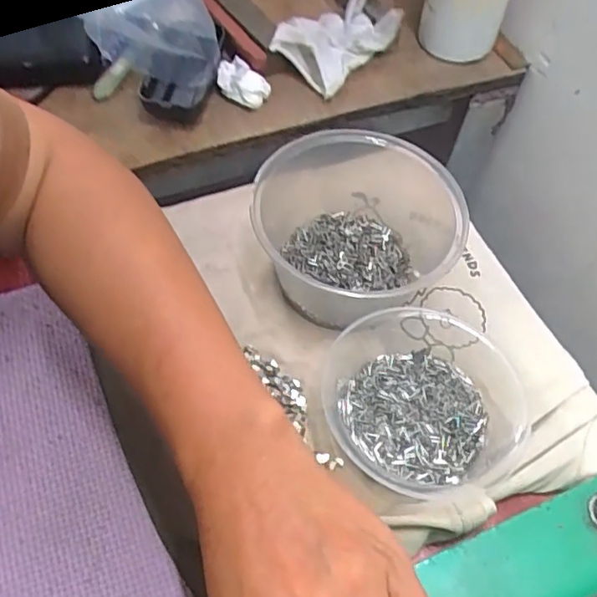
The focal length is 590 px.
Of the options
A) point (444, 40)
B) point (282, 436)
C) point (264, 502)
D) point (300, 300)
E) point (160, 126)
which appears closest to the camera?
point (264, 502)

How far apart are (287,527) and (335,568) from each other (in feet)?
0.076

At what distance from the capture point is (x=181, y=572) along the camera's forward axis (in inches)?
12.86

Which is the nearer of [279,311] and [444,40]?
[279,311]

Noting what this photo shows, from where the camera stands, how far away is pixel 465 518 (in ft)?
1.071

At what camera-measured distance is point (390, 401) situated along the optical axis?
373 mm

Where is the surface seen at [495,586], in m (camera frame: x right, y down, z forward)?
(0.097, 0.142, 0.288)

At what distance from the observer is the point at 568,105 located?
1.694ft

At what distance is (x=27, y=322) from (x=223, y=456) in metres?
0.230

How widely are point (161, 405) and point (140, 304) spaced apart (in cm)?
4.6

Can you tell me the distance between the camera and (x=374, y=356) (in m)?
0.396

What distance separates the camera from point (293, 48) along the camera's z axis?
0.467 meters

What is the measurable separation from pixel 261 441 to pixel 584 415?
0.837 feet

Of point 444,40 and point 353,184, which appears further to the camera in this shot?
point 444,40

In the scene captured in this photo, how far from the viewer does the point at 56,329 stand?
0.400 meters

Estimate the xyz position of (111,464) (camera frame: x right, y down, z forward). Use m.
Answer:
(-0.114, 0.101, 0.357)

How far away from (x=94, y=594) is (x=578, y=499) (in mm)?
268

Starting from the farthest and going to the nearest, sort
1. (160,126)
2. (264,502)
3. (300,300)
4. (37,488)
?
(160,126), (300,300), (37,488), (264,502)

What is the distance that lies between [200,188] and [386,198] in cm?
15.8

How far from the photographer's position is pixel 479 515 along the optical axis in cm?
32.8

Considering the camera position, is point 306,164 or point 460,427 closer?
point 460,427

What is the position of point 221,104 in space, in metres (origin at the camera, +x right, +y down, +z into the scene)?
(-0.064, -0.159, 0.481)

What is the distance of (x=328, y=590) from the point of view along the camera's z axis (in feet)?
0.645
